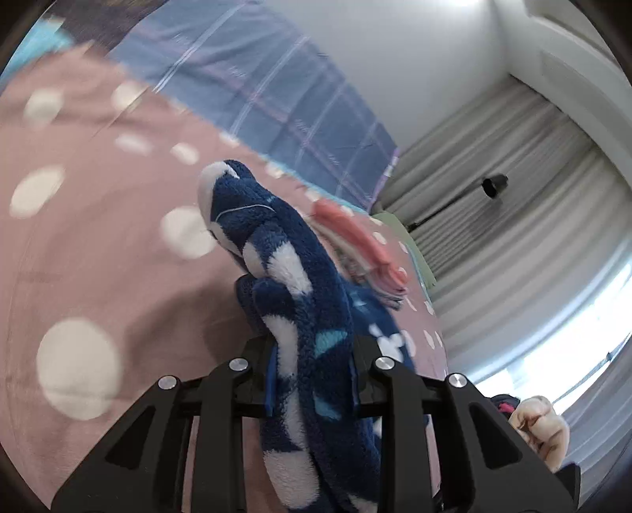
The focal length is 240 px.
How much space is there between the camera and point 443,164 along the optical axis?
56.09 inches

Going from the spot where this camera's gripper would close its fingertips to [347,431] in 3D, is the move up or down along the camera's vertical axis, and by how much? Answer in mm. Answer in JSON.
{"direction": "down", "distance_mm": 31}

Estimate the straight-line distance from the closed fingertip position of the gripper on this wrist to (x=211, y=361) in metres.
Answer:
0.108

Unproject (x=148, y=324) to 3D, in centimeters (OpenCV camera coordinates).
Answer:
(-12.6, 5.2, 15.1)

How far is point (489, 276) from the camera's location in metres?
1.141

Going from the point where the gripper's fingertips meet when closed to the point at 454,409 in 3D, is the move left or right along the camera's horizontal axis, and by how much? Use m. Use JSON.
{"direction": "right", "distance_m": 0.042}

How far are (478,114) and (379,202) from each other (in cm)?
108.6

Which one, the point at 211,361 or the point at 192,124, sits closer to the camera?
the point at 211,361

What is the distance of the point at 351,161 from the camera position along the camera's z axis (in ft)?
3.813

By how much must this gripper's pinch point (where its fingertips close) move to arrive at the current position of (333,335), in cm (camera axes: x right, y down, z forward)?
(0.8, -0.6, -4.2)

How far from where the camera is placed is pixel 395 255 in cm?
98.6

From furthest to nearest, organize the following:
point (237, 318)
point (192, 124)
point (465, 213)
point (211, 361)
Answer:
point (465, 213) → point (192, 124) → point (237, 318) → point (211, 361)

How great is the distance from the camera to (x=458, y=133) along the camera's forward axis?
4.450 feet

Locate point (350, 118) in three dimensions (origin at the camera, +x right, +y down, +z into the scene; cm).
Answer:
(18.4, -67.9, 104.5)

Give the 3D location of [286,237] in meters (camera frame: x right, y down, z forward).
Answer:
(-0.011, -0.008, 0.103)

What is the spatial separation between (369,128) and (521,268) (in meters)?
1.187

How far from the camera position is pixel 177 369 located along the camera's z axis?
0.485 feet

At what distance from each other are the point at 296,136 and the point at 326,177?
25.6cm

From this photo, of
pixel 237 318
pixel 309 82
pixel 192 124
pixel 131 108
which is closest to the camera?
pixel 237 318

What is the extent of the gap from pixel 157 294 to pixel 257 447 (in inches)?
5.95

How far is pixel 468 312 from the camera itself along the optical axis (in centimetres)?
118.9

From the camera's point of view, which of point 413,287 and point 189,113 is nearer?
point 189,113

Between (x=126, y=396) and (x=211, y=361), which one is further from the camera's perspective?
(x=211, y=361)

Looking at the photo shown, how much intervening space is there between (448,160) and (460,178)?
16.9 centimetres

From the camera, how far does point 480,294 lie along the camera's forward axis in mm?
1161

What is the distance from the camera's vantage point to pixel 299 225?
105mm
